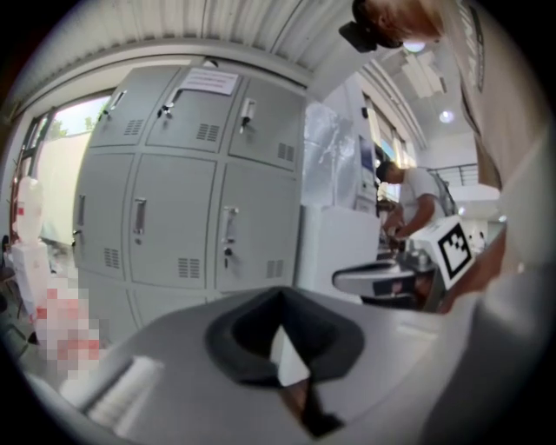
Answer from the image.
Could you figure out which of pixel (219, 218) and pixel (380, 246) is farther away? From the camera's viewpoint, the farther of pixel (219, 218) and pixel (380, 246) is pixel (380, 246).
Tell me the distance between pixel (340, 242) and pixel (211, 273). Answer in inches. A straight line from pixel (340, 242) to pixel (211, 273) would be 19.6 inches long.
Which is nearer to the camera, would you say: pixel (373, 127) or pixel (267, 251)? Looking at pixel (373, 127) and pixel (267, 251), the camera sits closer to pixel (267, 251).
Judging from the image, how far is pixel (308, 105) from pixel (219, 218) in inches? The 3D distance between pixel (308, 105) and pixel (219, 218) comes to 29.9 inches.
